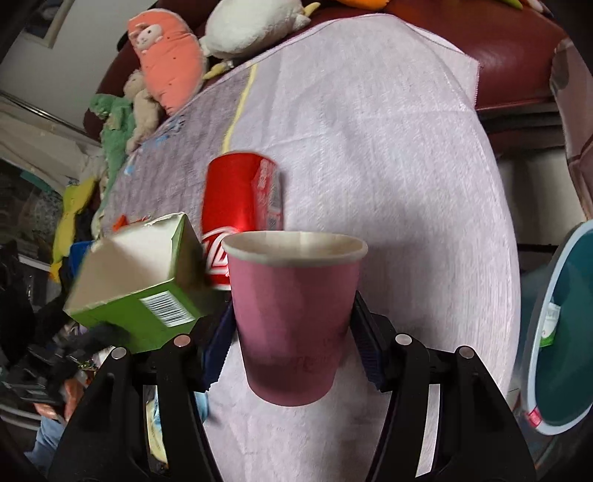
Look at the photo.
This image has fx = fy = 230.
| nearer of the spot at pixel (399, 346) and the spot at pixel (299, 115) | the spot at pixel (399, 346) |
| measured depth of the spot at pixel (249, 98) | 27.4 centimeters |
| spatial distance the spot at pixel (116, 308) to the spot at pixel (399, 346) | 14.8 centimeters |
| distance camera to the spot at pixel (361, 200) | 15.4 centimeters |
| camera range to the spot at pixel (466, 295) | 10.3 centimeters |
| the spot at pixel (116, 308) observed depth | 10.2 centimeters |
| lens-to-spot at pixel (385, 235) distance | 14.0 centimeters |
